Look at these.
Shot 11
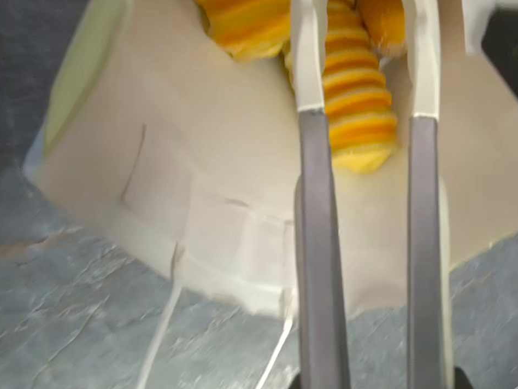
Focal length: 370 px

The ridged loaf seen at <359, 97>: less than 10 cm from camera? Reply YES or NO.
NO

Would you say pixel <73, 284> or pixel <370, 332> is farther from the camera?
pixel <370, 332>

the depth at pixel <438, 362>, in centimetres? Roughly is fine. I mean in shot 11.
7

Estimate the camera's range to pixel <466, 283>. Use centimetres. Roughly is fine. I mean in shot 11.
38

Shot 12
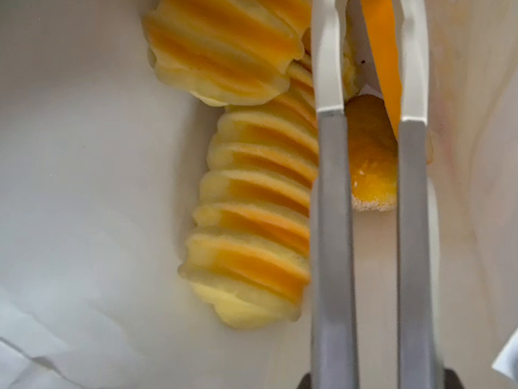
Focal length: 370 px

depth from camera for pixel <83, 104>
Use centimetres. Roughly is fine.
20

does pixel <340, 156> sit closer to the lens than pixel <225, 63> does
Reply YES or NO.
YES

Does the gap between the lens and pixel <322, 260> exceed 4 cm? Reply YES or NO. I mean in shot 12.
YES

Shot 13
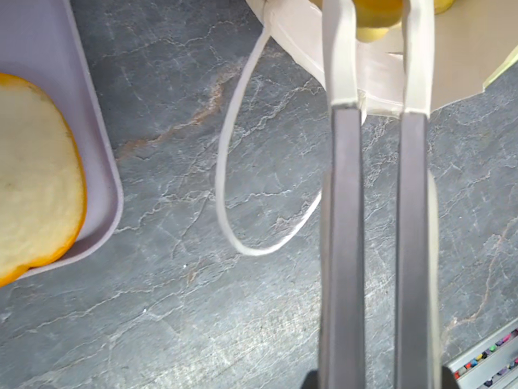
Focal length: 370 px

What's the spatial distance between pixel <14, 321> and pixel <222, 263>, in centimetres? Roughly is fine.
11

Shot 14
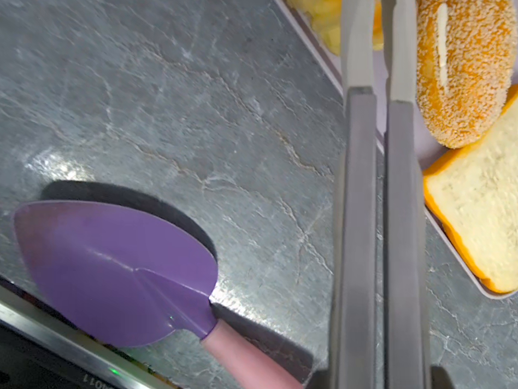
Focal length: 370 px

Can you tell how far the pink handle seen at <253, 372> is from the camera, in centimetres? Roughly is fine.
24

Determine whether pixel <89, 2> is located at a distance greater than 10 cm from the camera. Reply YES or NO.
YES

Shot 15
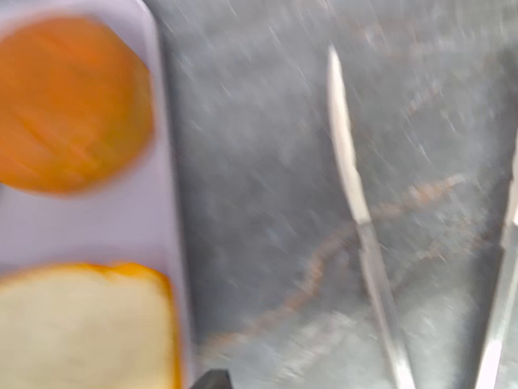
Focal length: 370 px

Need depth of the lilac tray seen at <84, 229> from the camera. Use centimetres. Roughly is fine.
26

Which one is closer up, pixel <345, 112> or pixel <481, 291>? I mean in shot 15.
pixel <481, 291>

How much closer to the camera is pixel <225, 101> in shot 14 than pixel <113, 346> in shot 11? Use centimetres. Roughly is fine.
4

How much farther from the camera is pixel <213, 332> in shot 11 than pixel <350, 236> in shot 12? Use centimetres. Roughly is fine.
21

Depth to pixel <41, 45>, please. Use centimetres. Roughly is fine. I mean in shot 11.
26

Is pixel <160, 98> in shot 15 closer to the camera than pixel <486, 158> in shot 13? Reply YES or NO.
YES

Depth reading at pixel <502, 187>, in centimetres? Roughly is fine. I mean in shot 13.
34

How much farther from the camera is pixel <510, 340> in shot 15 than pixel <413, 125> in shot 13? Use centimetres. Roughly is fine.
9

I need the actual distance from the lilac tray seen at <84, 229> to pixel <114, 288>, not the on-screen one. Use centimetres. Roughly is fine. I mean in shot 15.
5

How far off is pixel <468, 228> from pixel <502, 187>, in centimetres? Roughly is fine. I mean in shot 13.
6

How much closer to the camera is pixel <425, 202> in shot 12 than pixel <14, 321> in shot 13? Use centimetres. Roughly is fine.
19

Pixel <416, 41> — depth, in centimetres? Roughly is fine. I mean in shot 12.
8

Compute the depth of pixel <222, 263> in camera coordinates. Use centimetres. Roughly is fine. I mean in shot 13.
28

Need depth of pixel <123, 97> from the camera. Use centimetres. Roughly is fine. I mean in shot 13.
27

